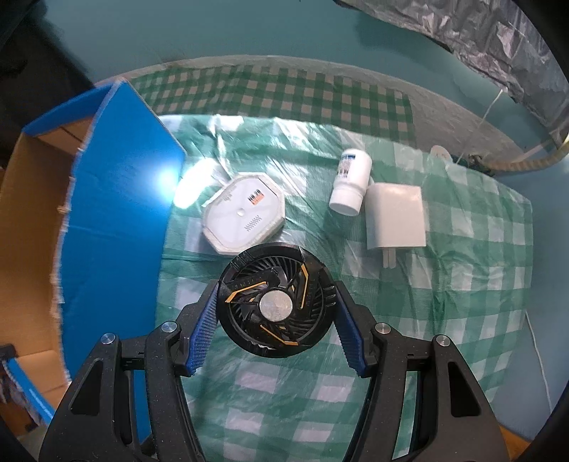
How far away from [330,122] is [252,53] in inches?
14.26

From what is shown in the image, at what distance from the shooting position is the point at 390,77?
20.17 inches

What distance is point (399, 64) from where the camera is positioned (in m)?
0.448

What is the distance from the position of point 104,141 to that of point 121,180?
30 millimetres

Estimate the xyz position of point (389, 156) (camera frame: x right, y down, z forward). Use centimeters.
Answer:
(11.0, -7.1, 18.3)

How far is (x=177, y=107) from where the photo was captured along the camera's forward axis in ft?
2.011

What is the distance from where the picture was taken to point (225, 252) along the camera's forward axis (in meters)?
0.157

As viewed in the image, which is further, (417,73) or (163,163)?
(417,73)

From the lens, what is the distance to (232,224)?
15.9 cm

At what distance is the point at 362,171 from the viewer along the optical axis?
0.157 meters

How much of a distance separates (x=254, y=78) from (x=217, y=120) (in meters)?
0.536

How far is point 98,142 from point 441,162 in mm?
290

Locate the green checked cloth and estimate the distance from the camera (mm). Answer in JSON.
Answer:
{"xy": [445, 284], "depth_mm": 159}

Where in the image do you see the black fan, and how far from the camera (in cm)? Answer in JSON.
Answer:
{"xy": [276, 306], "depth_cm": 9.8}

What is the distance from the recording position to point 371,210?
0.156 metres

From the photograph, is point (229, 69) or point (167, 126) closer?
point (167, 126)

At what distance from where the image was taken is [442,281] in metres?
0.159

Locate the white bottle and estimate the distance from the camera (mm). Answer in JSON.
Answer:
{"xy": [350, 187], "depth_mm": 155}

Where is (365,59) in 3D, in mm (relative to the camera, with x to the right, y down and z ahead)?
(278, -527, 479)

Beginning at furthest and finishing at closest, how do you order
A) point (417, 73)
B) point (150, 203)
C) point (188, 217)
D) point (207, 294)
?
point (417, 73)
point (188, 217)
point (150, 203)
point (207, 294)
